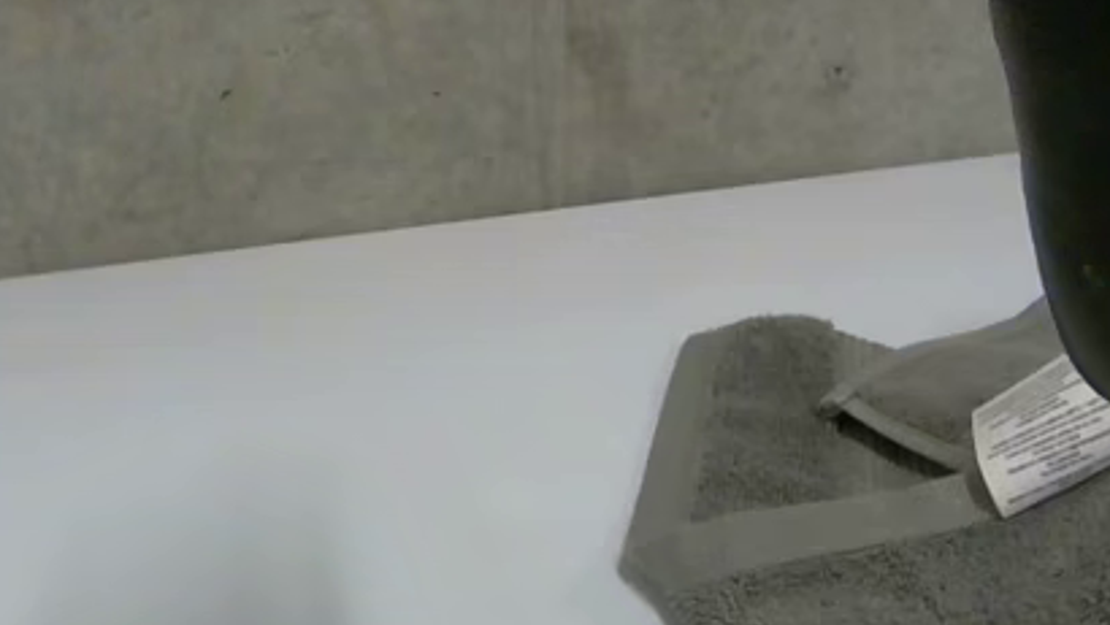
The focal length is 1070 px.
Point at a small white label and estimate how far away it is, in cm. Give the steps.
Position in the image: (1051, 431)
Opposite edges: (1022, 381), (1077, 484)
Size in pixels = √((1077 - 1022)² + (484 - 381)²) = 117 px
Real size ≈ 3.6 cm
Depth = focal length · real size / size in pixels = 1070 · 3.6 / 117 = 32.9 cm
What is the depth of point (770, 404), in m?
0.431
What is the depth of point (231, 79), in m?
0.653
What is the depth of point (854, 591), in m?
0.310
